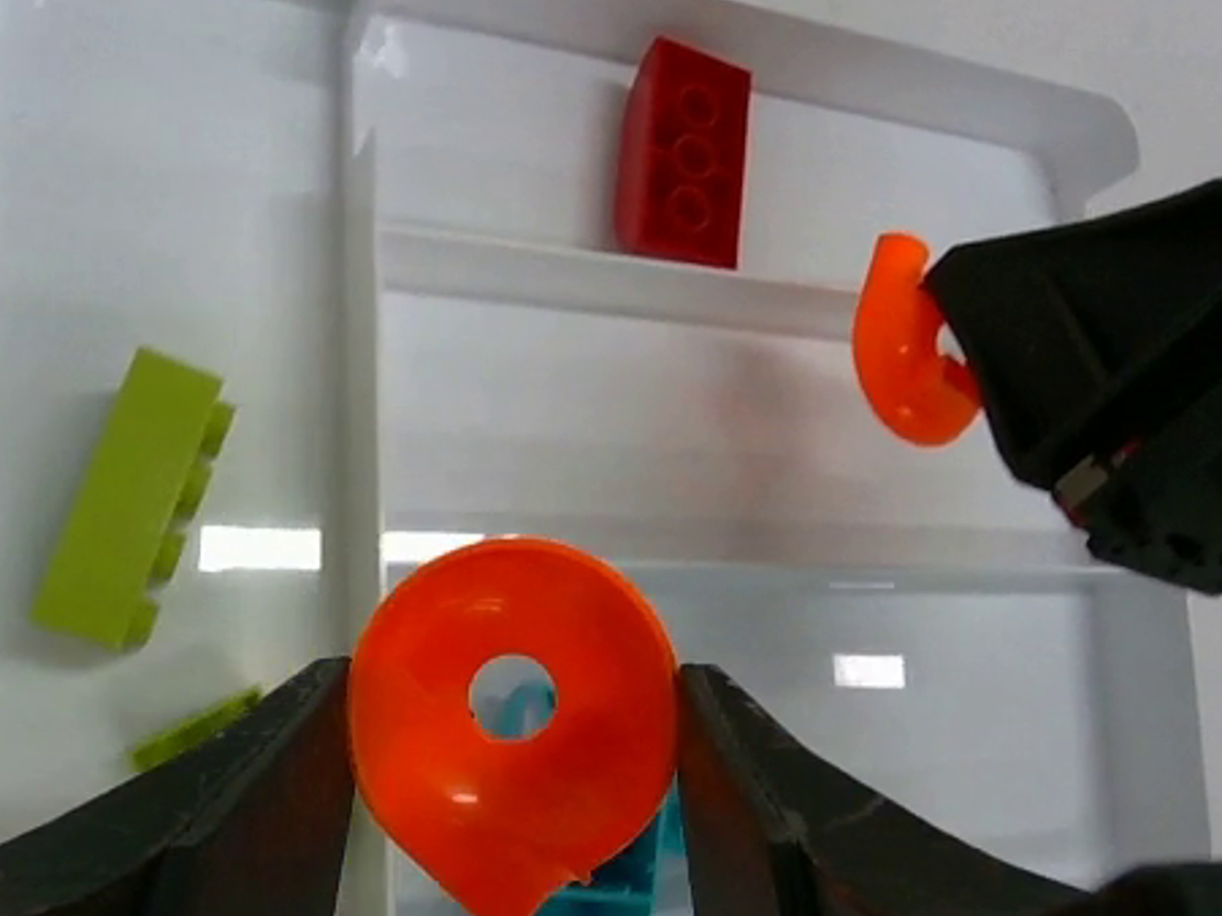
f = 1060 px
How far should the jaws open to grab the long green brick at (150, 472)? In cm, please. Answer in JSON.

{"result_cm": 2.2}

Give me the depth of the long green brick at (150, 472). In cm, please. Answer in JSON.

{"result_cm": 22.5}

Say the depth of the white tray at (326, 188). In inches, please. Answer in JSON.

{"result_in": 11.0}

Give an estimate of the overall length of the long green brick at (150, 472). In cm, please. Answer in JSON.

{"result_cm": 6.2}

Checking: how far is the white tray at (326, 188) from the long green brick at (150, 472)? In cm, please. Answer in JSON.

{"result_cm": 9.9}

